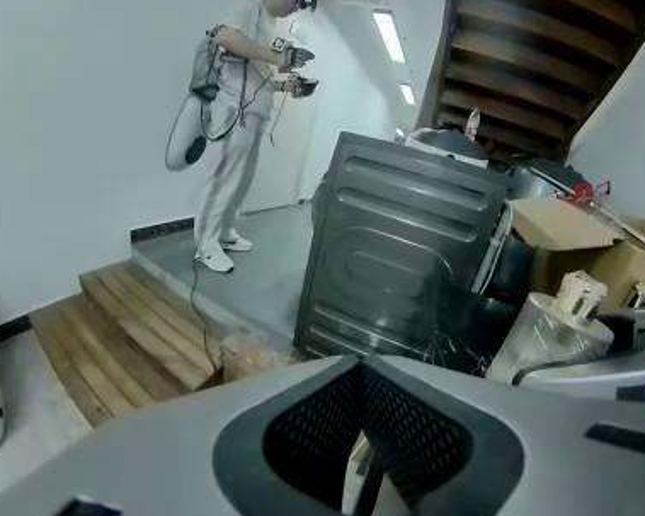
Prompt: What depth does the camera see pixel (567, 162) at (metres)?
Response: about 1.678 m

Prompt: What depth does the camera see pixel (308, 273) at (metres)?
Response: about 0.885 m

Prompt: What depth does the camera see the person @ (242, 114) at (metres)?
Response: about 1.241 m

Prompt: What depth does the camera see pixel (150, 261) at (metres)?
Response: about 1.399 m

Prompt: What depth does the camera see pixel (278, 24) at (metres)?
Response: about 1.667 m

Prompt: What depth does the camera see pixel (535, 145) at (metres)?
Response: about 1.731 m

